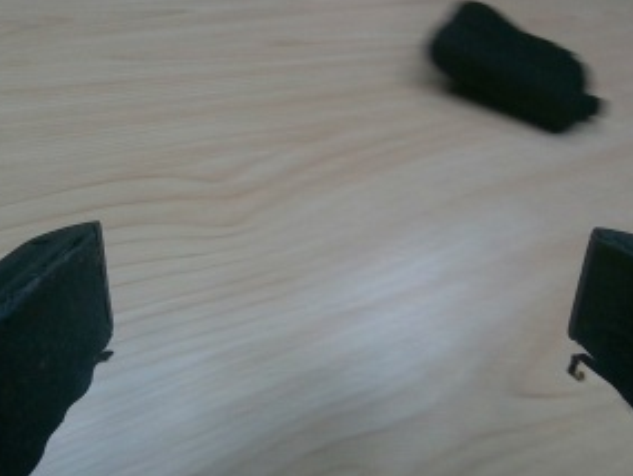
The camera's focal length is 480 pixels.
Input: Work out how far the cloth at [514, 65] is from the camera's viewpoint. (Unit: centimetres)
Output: 24.8 centimetres, roughly.
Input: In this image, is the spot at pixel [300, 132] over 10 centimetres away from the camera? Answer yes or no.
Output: Yes
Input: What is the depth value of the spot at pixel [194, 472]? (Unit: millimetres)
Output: Roughly 120 millimetres from the viewpoint.
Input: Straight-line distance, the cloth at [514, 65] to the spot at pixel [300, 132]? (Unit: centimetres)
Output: roughly 11.7 centimetres
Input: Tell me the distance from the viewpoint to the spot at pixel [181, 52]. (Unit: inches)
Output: 10.3 inches or so.
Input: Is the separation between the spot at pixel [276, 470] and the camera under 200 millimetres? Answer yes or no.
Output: Yes
